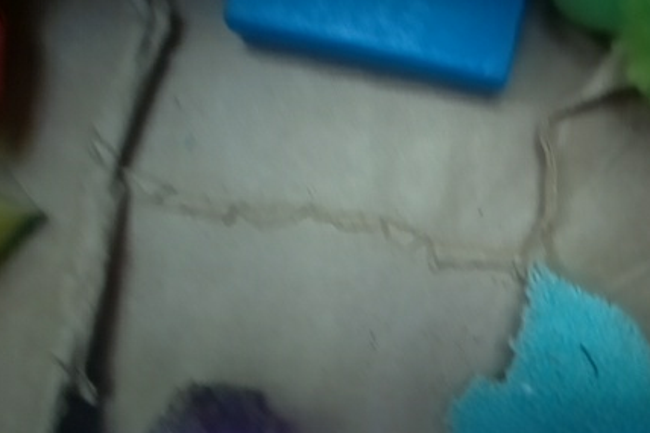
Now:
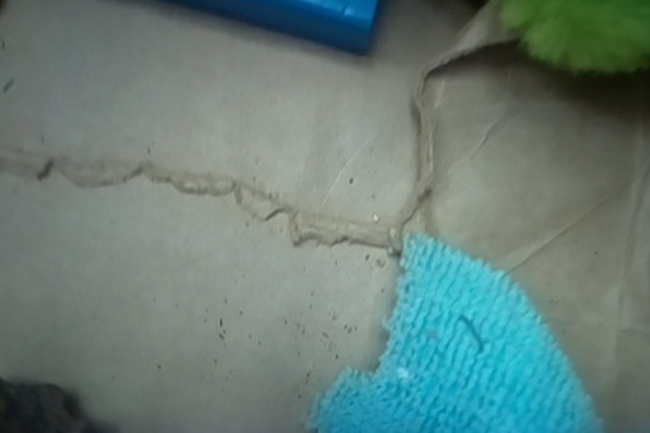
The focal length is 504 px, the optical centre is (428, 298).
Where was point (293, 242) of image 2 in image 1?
[431, 268]
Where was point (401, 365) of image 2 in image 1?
[526, 381]
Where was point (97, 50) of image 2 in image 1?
[261, 106]
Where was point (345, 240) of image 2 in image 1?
[475, 266]
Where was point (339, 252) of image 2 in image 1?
[469, 276]
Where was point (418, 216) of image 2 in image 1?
[541, 246]
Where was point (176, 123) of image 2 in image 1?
[332, 168]
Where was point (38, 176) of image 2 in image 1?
[224, 221]
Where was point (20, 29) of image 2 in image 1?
[192, 89]
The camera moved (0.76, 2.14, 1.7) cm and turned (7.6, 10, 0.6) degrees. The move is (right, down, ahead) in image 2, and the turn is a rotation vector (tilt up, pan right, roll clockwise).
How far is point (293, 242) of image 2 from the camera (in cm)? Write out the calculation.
Same point in image 1: (431, 268)
Lens distortion: small
Without the rotation = (431, 268) rotated by (-7.6, -10, -0.6) degrees = (342, 336)
Parallax in y = 336 - 242 = 94 px
Pixels from centre = 336 - 298 = 38 px
Depth = (focal length * move down - pixels from centre * move ahead) / parallax = (504 * 2.14 - 38 * 1.7) / 94 = (1078.56 - 64.6) / 94 = 1013.96 / 94 = 10.8 cm
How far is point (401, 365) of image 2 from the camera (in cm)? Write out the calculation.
Same point in image 1: (526, 381)
Lens distortion: small
Without the rotation = (526, 381) rotated by (-7.6, -10, -0.6) degrees = (440, 449)
Parallax in y = 449 - 365 = 84 px
Pixels from centre = 449 - 298 = 151 px
Depth = (focal length * move down - pixels from centre * move ahead) / parallax = (504 * 2.14 - 151 * 1.7) / 84 = (1078.56 - 256.7) / 84 = 821.86 / 84 = 9.8 cm
